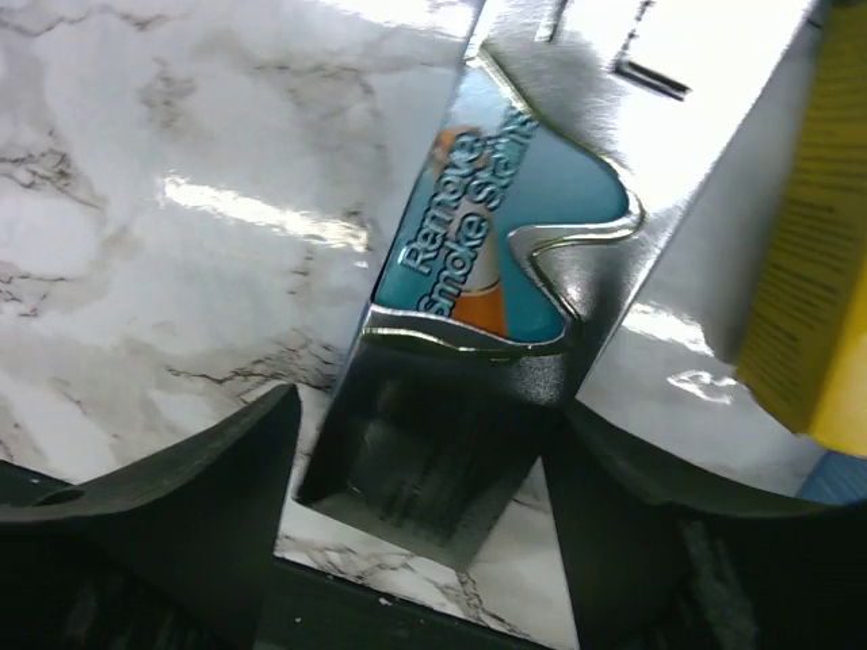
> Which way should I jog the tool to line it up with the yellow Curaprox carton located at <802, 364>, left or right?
right
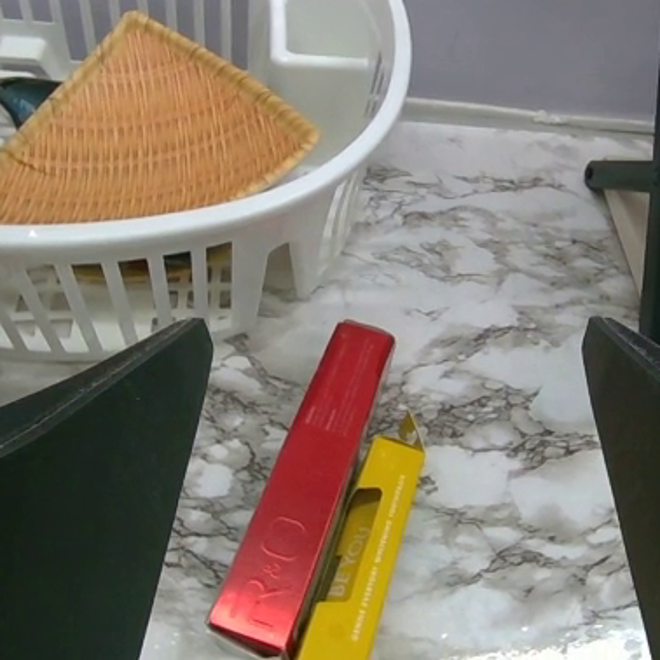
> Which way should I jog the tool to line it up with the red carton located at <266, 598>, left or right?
left
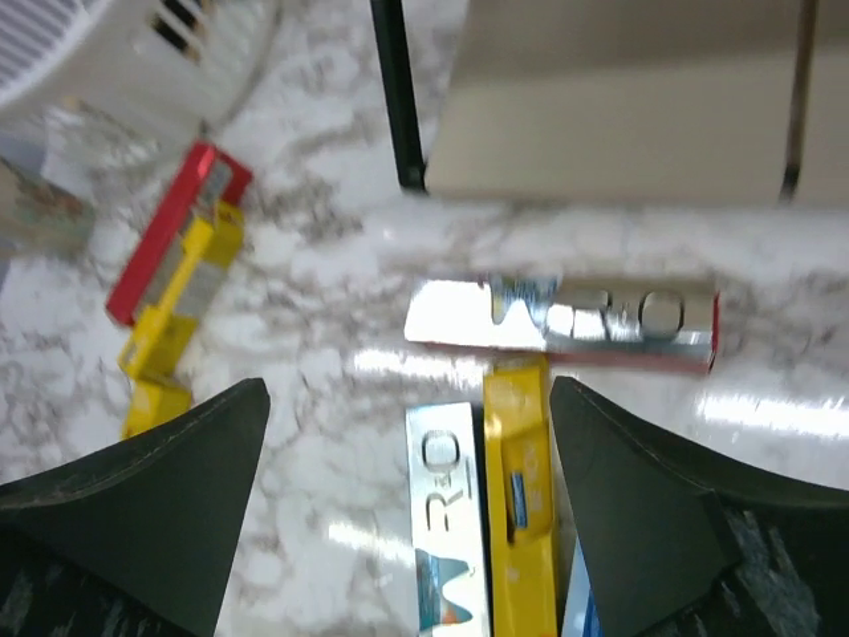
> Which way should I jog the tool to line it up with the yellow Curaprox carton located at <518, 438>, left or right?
right
